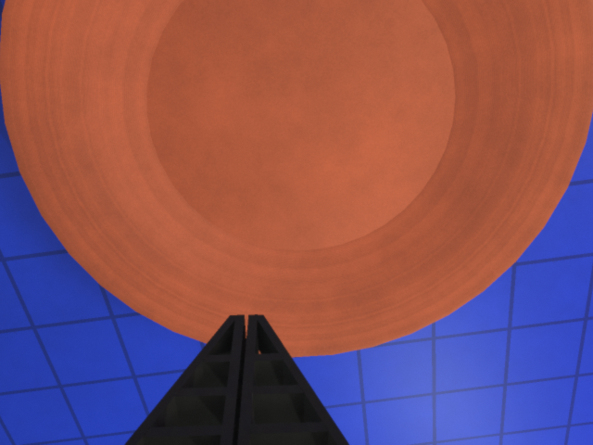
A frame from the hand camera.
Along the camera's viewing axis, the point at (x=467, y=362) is 30.0 cm out.
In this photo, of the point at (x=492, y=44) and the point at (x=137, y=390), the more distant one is the point at (x=137, y=390).
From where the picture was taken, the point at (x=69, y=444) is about 31.6 cm away.
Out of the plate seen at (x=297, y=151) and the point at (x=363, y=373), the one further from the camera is the point at (x=363, y=373).
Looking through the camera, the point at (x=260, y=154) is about 23.3 cm away.
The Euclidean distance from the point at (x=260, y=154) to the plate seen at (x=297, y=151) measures 1.6 cm.
